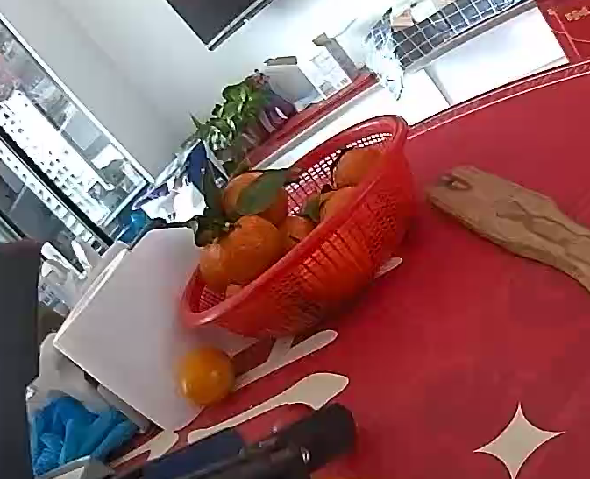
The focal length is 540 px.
Next: depth of the spot at <161, 306> minus depth of the spot at <504, 347>.
a: 153 mm
b: 321 mm
a

camera to the spot at <577, 412> distance pls
a: 135 mm
b: 292 mm
a

ok so the spot at <462, 25> and the spot at <115, 239>, which one is further away from the camera in this shot
a: the spot at <115, 239>
b: the spot at <462, 25>
a

Measure the straight-line distance from the spot at <115, 239> to the spot at <161, 306>.
a: 2278 mm
b: 3693 mm
a

Camera distance of the spot at <22, 404>?
a: 69 mm
b: 119 mm
c: 204 mm
d: 349 mm
b

